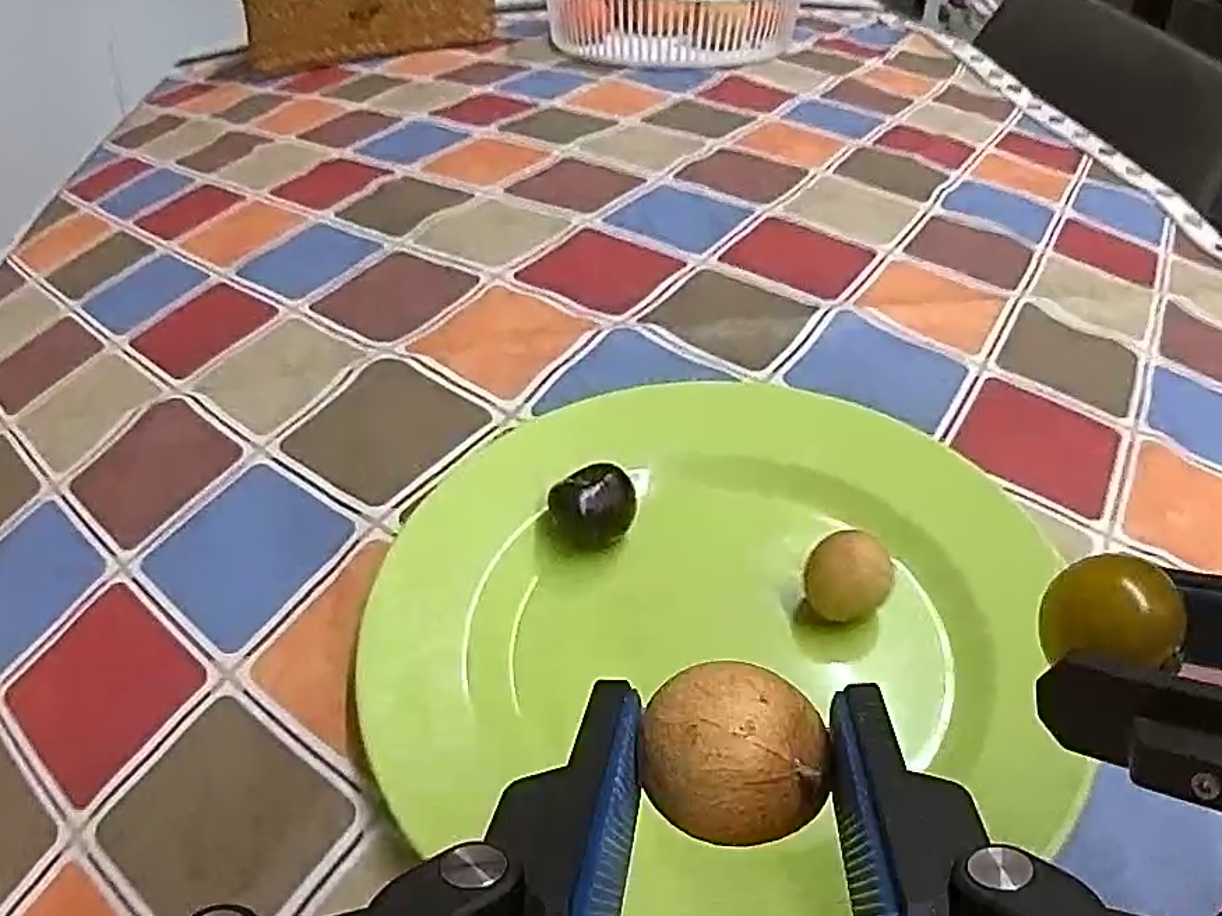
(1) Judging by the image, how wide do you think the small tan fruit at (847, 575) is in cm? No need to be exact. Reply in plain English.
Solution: A gripper closing on the small tan fruit at (847, 575) needs an opening of about 3 cm.
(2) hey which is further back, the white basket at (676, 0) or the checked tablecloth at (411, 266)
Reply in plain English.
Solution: Of the white basket at (676, 0) and the checked tablecloth at (411, 266), the camera is farther from the white basket.
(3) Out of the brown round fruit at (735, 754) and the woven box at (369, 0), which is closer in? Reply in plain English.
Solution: Between the brown round fruit at (735, 754) and the woven box at (369, 0), the lens is nearest to the brown round fruit.
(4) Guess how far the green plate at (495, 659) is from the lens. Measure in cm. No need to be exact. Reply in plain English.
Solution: The green plate at (495, 659) is at a depth of 24 cm.
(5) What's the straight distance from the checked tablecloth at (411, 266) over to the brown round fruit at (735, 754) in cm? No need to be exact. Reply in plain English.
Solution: The real-world distance between the checked tablecloth at (411, 266) and the brown round fruit at (735, 754) is approximately 38 cm.
